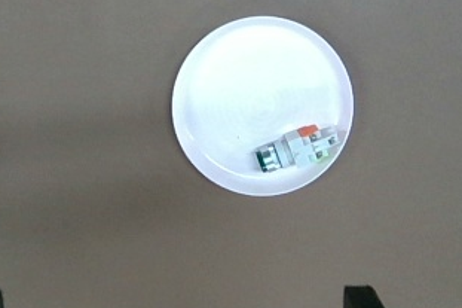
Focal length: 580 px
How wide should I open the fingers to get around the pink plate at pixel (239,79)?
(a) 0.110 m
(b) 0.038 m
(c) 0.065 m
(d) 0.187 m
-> (d)
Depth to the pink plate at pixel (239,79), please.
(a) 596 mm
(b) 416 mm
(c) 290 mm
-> (a)
